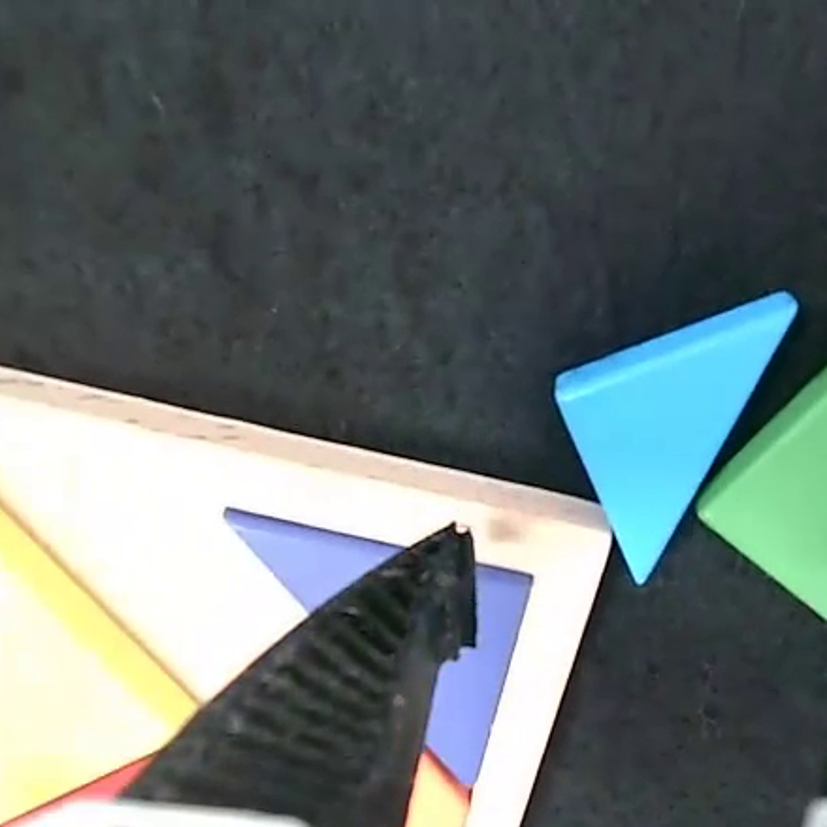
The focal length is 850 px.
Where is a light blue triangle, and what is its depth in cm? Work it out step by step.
Pixel: (667, 424)
Opposite edges: (585, 365), (724, 444)
Size in pixels = √((724 - 585)² + (444 - 365)²) = 160 px
True size ≈ 2.3 cm
Depth = focal length · true size / size in pixels = 850 · 2.3 / 160 = 12.2 cm
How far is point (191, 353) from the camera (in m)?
0.130
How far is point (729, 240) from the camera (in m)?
0.117
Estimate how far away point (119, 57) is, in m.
0.112
